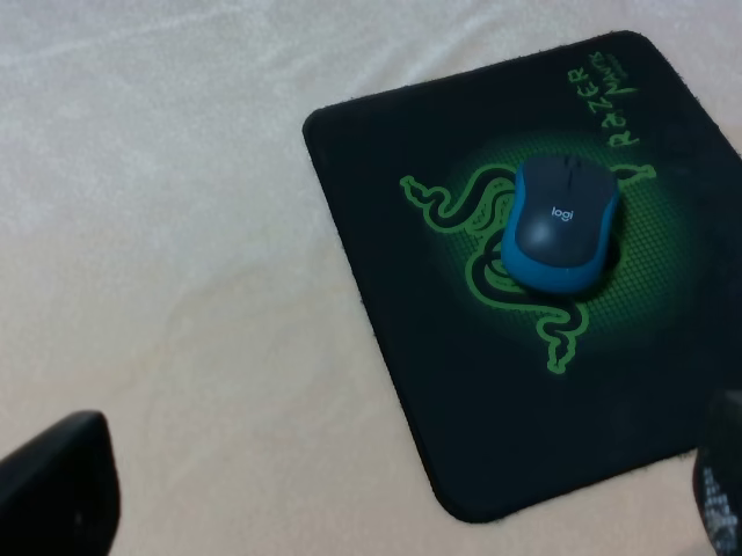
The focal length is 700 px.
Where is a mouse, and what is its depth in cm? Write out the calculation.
Location: (565, 202)
Edge pixels: (511, 213), (609, 235)
Size in pixels = √((609 - 511)² + (235 - 213)²) = 100 px
Physical size ≈ 5.2 cm
Distance from the camera = focal length × physical size / size in pixels = 700 × 5.2 / 100 = 36.4 cm
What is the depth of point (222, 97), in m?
0.472
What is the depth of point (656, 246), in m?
0.402
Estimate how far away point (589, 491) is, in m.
0.336
